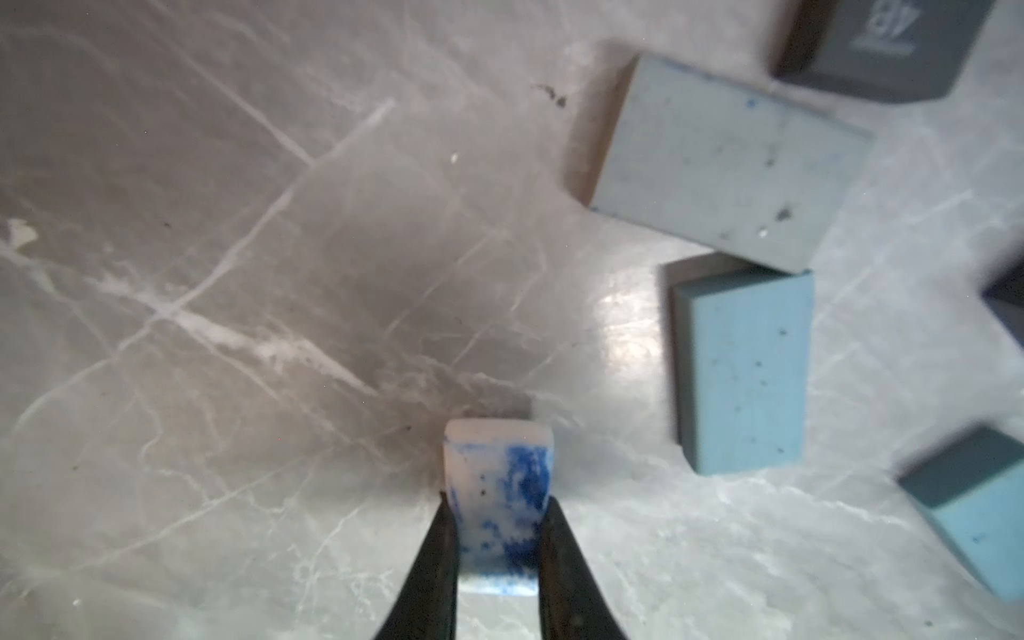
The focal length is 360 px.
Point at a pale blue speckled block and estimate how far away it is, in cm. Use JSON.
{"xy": [741, 314], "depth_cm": 7.4}
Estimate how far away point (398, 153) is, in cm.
7.3
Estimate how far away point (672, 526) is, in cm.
10.6
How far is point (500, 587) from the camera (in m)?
0.09
